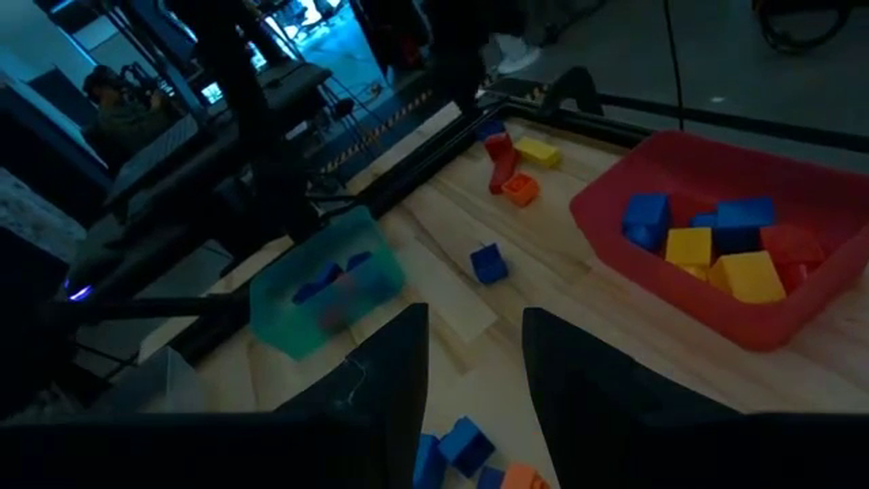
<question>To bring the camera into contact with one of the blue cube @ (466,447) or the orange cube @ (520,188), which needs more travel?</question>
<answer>the orange cube</answer>
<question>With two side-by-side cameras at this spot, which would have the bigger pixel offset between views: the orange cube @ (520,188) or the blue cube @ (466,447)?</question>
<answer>the blue cube</answer>
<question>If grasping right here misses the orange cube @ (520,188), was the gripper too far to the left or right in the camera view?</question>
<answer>left</answer>
